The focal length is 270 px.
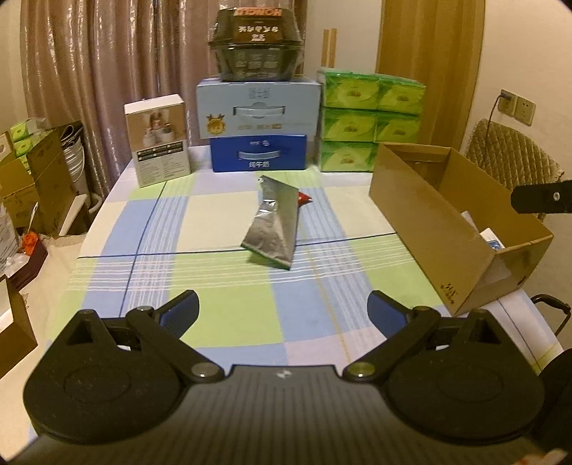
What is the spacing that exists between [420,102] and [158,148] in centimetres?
64.1

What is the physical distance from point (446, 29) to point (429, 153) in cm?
60.7

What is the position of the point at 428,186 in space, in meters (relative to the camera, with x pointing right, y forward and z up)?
(0.221, 0.364, 0.064)

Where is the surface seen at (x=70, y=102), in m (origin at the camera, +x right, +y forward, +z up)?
(-1.309, 1.102, 0.773)

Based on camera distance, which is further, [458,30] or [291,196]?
[458,30]

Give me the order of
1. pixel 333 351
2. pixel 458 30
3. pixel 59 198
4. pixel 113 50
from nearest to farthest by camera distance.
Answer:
pixel 333 351, pixel 458 30, pixel 59 198, pixel 113 50

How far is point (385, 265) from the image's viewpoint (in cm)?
41.5

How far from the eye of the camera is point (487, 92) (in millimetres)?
729

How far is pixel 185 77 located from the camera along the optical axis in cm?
124.8

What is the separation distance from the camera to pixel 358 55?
784mm

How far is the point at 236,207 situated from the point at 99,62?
55.74 inches

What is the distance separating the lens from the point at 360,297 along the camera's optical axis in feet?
1.186

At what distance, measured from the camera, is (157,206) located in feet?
1.668

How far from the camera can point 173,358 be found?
0.063 meters

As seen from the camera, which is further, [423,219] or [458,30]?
[458,30]

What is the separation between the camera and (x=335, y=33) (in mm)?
888

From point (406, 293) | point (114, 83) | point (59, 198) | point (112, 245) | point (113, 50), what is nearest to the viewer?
point (406, 293)

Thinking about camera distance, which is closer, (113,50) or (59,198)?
(59,198)

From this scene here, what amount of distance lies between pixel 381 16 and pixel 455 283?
78.9 centimetres

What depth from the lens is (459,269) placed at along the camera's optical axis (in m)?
0.310

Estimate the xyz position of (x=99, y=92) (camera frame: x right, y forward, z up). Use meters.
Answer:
(-1.082, 1.133, 0.797)

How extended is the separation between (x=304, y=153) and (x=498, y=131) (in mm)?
762

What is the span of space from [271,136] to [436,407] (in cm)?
61.0
